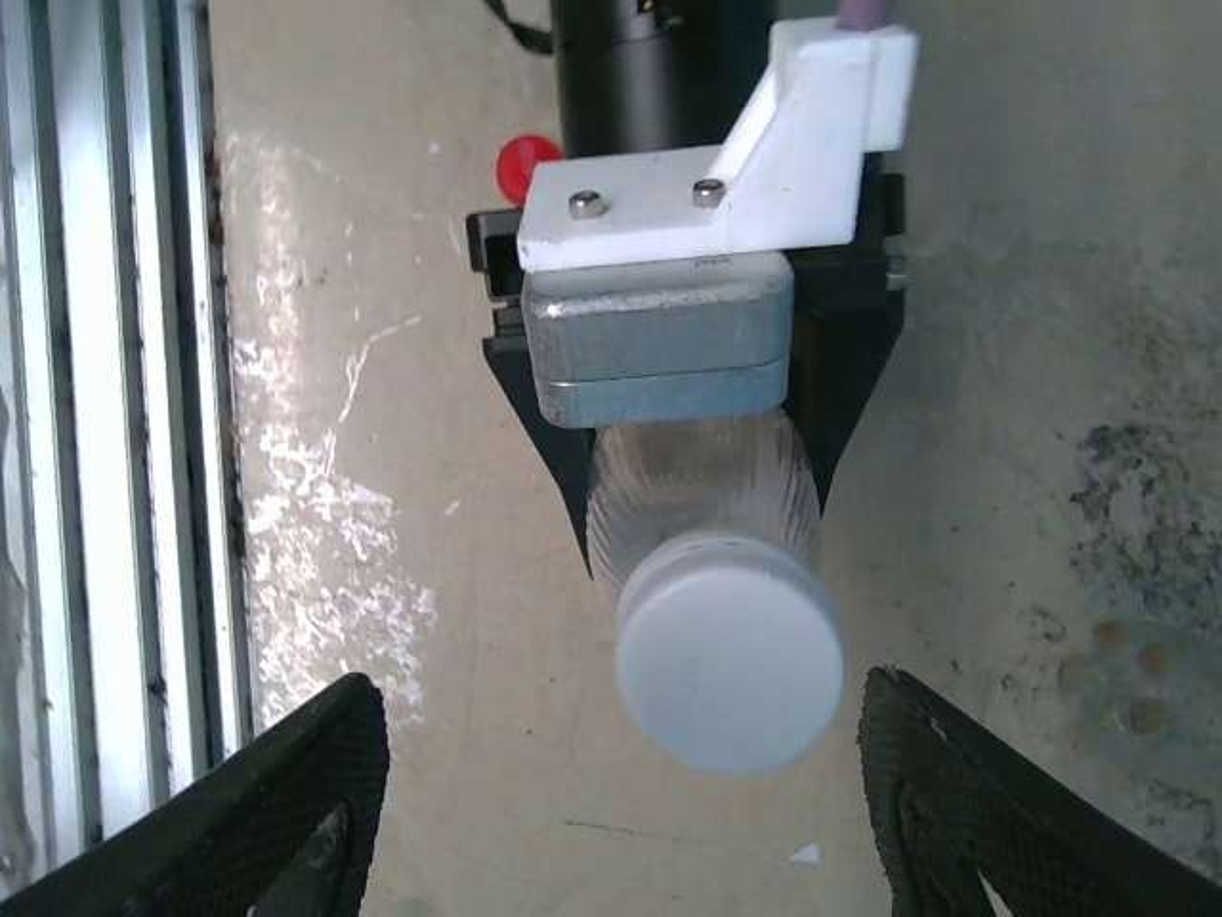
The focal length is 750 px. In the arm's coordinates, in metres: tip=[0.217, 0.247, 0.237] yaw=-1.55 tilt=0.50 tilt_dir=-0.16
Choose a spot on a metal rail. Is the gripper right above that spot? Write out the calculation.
Metal rail: at (96, 383)
Spot straight below the gripper: (606, 649)
Gap right in the image ~ -0.203 m
Gap up in the image ~ 0.068 m
Image right, in the arm's axes = (cos(yaw), sin(yaw)) = (cos(-1.55), sin(-1.55)) = (0.021, -1.000)
Image up, in the arm's axes = (-sin(yaw), cos(yaw)) = (1.000, 0.021)
Move = gap right * image right + gap up * image up = -0.203 * (0.021, -1.000) + 0.068 * (1.000, 0.021) = (0.064, 0.204) m
Target = tip + move = (0.217, 0.247) + (0.064, 0.204) = (0.281, 0.451) m
Distance to move = sqrt(0.064**2 + 0.204**2) = 0.214 m
Lined up (within 0.02 m)? 0.214 >= 0.02, so no
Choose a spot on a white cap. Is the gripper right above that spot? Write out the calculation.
White cap: at (728, 661)
Spot straight below the gripper: (606, 649)
Gap right in the image ~ 0.021 m
Gap up in the image ~ -0.002 m
Image right, in the arm's axes = (cos(yaw), sin(yaw)) = (cos(-1.55), sin(-1.55)) = (0.021, -1.000)
Image up, in the arm's axes = (-sin(yaw), cos(yaw)) = (1.000, 0.021)
Move = gap right * image right + gap up * image up = 0.021 * (0.021, -1.000) + (-0.002) * (1.000, 0.021) = (-0.002, -0.021) m
Target = tip + move = (0.217, 0.247) + (-0.002, -0.021) = (0.215, 0.226) m
Distance to move = sqrt((-0.002)**2 + (-0.021)**2) = 0.021 m
Lined up (within 0.02 m)? 0.021 >= 0.02, so no
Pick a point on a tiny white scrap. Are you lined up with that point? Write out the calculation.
Tiny white scrap: at (806, 854)
Spot straight below the gripper: (606, 649)
Gap right in the image ~ 0.102 m
Gap up in the image ~ -0.145 m
Image right, in the arm's axes = (cos(yaw), sin(yaw)) = (cos(-1.55), sin(-1.55)) = (0.021, -1.000)
Image up, in the arm's axes = (-sin(yaw), cos(yaw)) = (1.000, 0.021)
Move = gap right * image right + gap up * image up = 0.102 * (0.021, -1.000) + (-0.145) * (1.000, 0.021) = (-0.143, -0.105) m
Target = tip + move = (0.217, 0.247) + (-0.143, -0.105) = (0.074, 0.142) m
Distance to move = sqrt((-0.143)**2 + (-0.105)**2) = 0.177 m
Lined up (within 0.02 m)? 0.177 >= 0.02, so no
